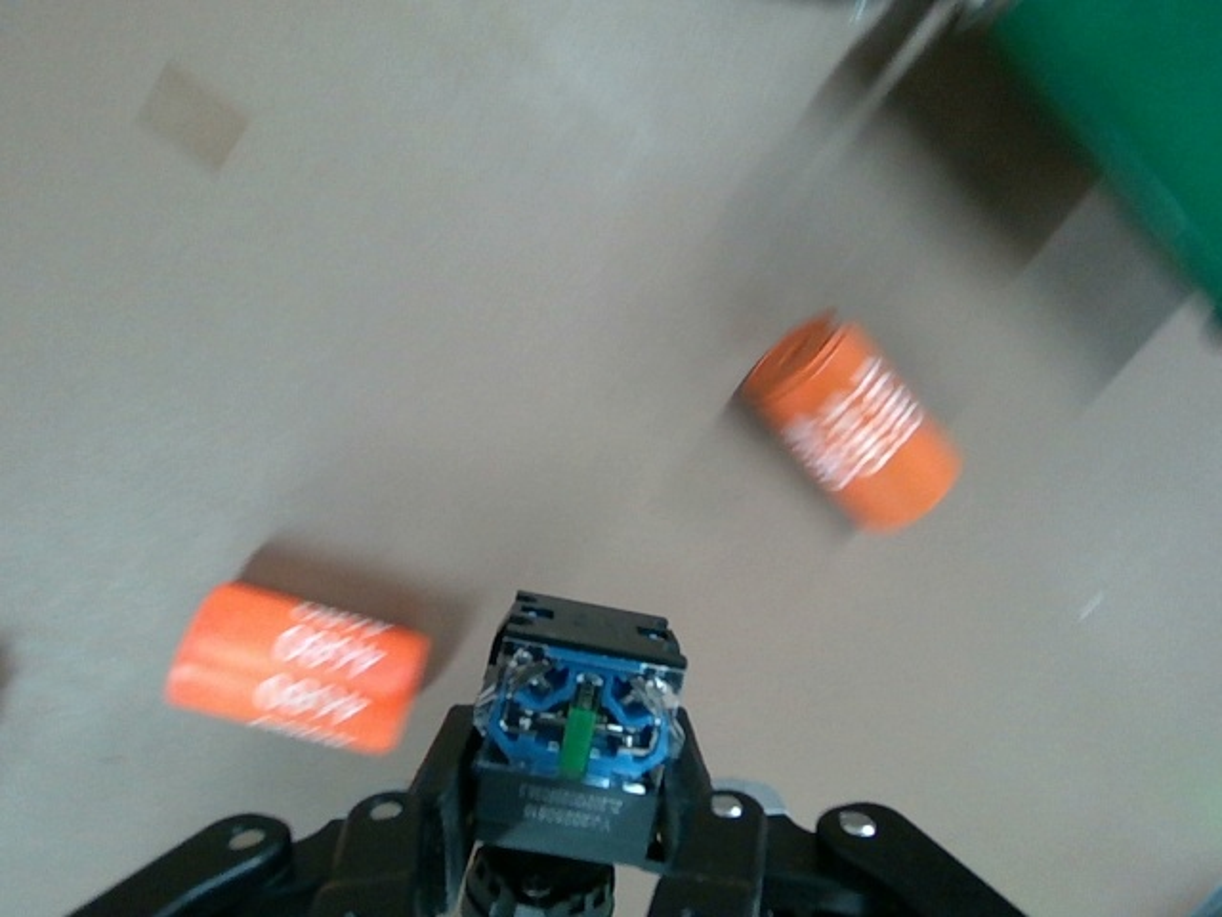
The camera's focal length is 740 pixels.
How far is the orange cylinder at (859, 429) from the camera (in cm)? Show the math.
Real size ≈ 8.8 cm
Endpoints: (782, 338), (928, 509)
Size in the image = √((928 − 782)² + (509 − 338)²) = 225 px
Depth = focal length × real size / size in the image = 740 × 8.8 / 225 = 28.9 cm
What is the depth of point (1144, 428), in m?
0.34
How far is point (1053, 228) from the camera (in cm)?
31.1
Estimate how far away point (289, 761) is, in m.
0.32
